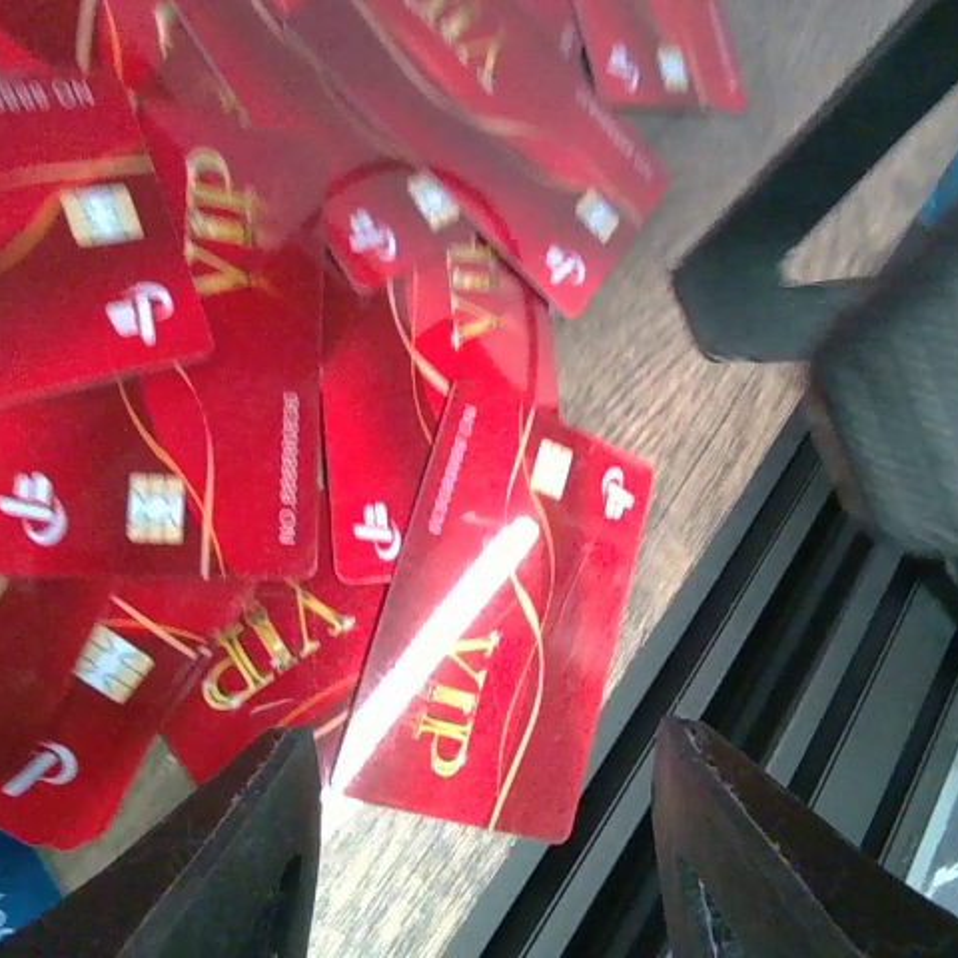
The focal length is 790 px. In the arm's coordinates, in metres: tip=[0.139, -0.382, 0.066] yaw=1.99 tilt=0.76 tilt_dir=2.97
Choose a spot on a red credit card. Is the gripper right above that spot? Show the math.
Red credit card: pixel (489, 657)
Where the gripper would land: (347, 723)
Offset right in the picture ≈ 0.029 m
Offset up in the picture ≈ 0.011 m
Picture right, in the arm's axes = (cos(yaw), sin(yaw)) = (cos(1.99), sin(1.99)) = (-0.407, 0.913)
Picture up, in the arm's axes = (-sin(yaw), cos(yaw)) = (-0.913, -0.407)
Move = offset right × picture right + offset up × picture up = 0.029 × (-0.407, 0.913) + 0.011 × (-0.913, -0.407) = (-0.022, 0.022) m
Target = tip + move = (0.139, -0.382) + (-0.022, 0.022) = (0.117, -0.360) m
Distance to move = √((-0.022)² + 0.022²) = 0.031 m
Lined up (within 0.02 m)? 0.031 ≥ 0.02, so no
